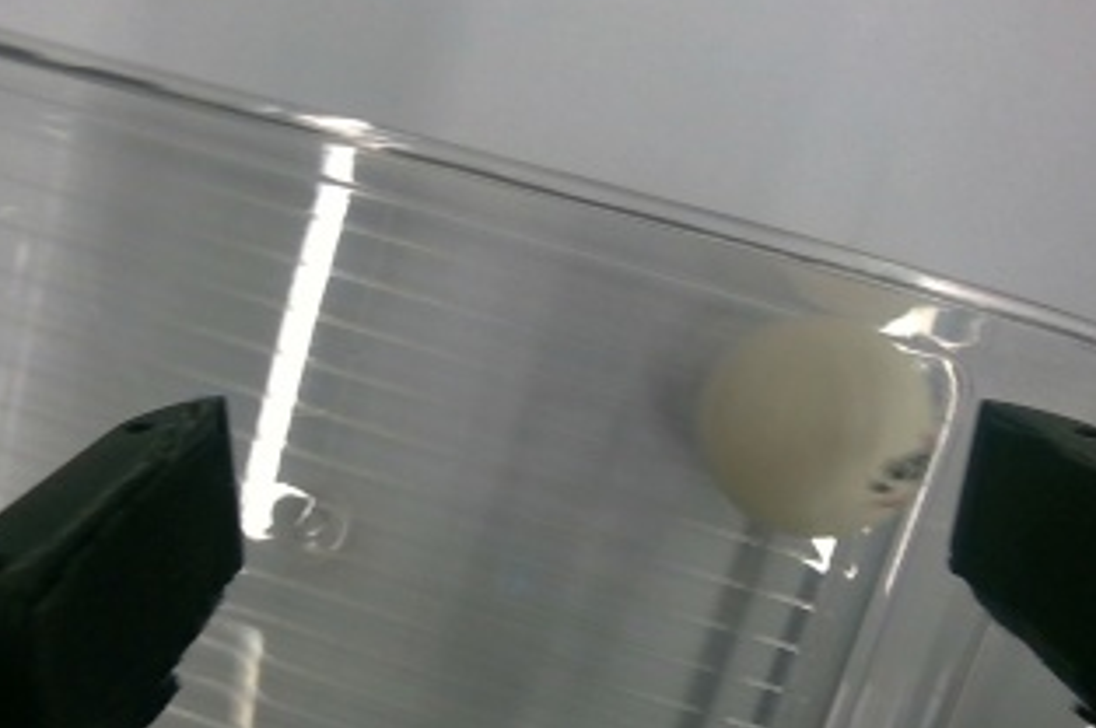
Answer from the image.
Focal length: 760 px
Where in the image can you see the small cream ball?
(810, 425)
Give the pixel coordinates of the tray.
(50, 222)
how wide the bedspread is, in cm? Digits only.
Not found.
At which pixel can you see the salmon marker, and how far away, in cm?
Salmon marker not visible.
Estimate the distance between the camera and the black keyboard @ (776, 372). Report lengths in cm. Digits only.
Not in this picture.
